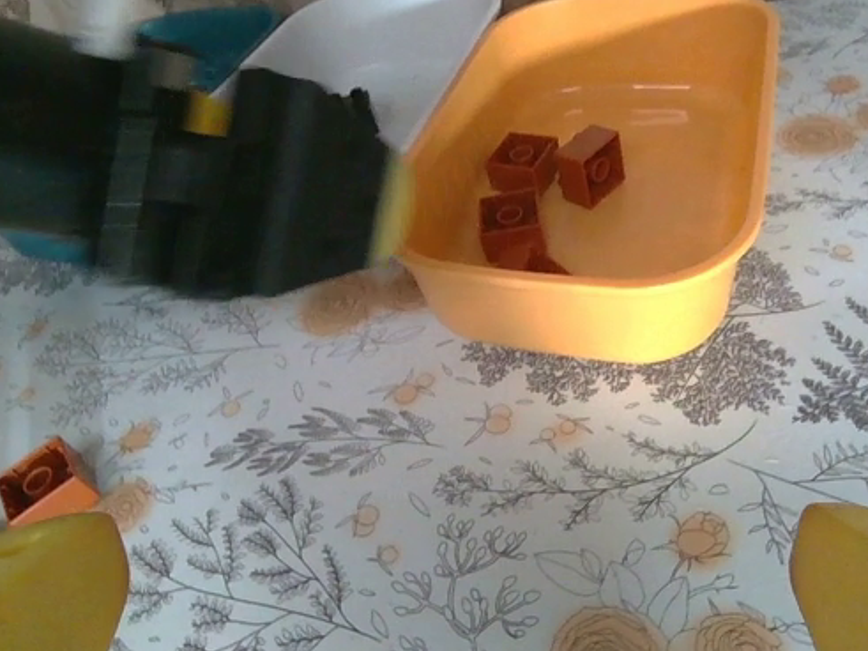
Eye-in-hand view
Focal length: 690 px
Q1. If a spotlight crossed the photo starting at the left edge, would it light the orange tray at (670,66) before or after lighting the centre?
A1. After.

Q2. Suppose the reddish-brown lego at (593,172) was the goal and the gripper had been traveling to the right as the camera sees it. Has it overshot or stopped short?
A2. Stopped short.

